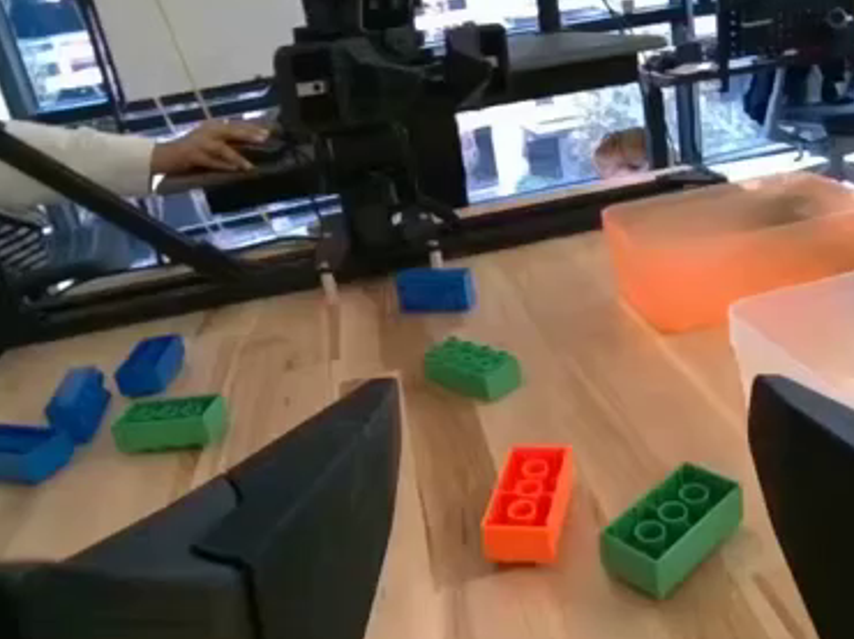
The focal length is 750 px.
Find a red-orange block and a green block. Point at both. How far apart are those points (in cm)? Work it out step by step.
Red-orange block: at (527, 504), depth ≈ 35.2 cm
Green block: at (675, 527), depth ≈ 32.4 cm
Gap across the image ≈ 6.3 cm
Depth gap = 35.2 − 32.4 = 2.8 cm
Distance = √(gap across the image² + depth gap²) = √(6.3² + 2.8²) = 6.9 cm
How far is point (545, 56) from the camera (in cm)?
118.5
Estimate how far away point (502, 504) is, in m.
0.35
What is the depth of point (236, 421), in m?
0.51
